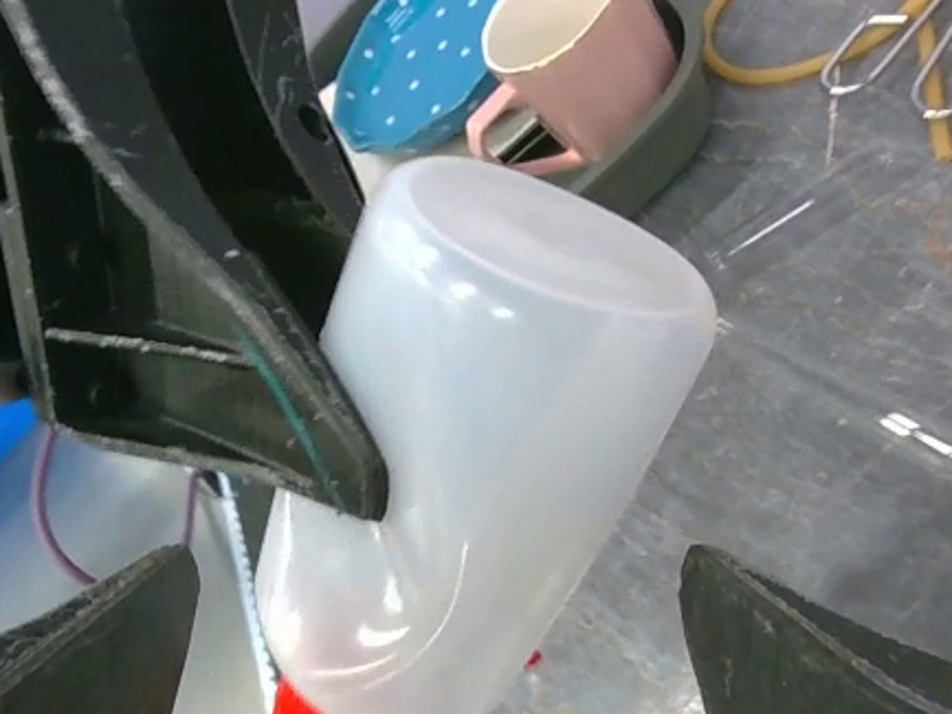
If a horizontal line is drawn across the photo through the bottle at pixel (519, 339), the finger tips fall below it.
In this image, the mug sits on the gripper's right.
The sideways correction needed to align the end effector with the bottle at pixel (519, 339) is 1.2 cm to the right.
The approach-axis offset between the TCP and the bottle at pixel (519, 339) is 1.1 cm.
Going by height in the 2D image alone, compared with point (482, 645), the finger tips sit higher.
